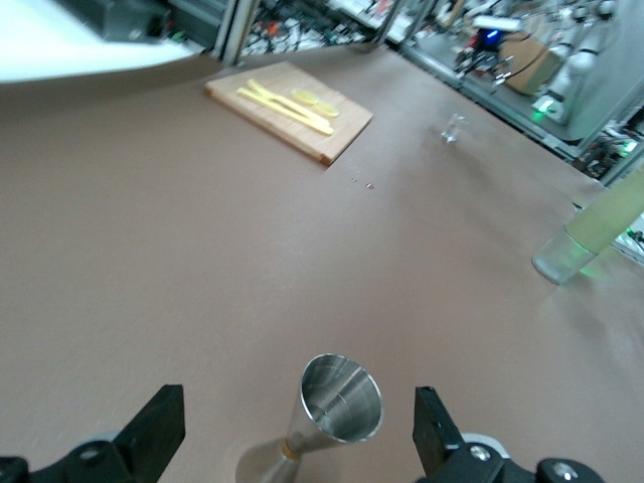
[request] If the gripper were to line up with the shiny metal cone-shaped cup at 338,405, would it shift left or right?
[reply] Right.
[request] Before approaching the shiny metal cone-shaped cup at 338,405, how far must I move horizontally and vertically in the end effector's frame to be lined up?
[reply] Right 18 mm, down 41 mm.
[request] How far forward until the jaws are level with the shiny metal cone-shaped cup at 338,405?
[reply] 70 mm.
